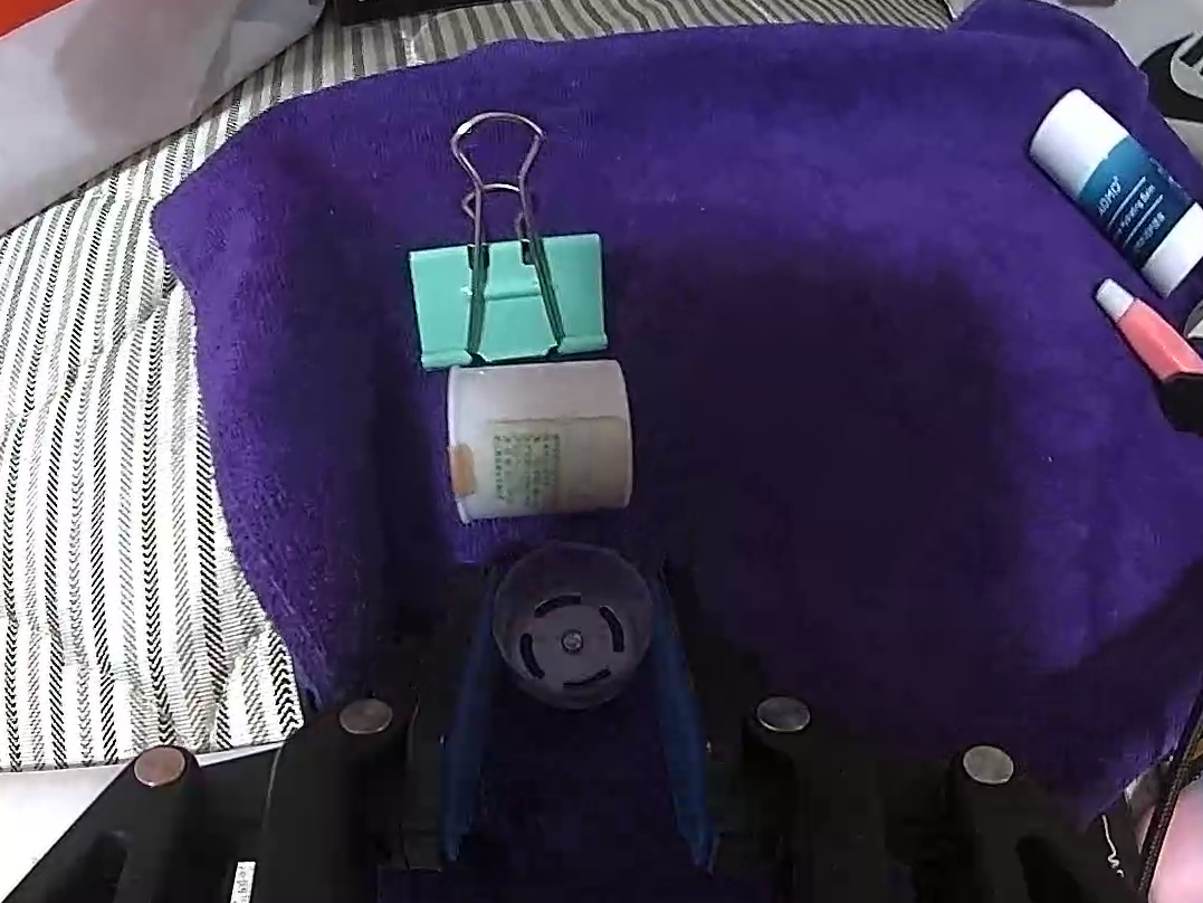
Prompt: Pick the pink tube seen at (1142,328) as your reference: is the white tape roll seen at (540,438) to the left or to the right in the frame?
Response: left

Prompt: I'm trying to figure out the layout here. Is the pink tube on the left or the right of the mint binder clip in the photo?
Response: right

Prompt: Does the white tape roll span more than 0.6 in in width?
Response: yes

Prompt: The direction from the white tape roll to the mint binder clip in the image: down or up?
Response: up

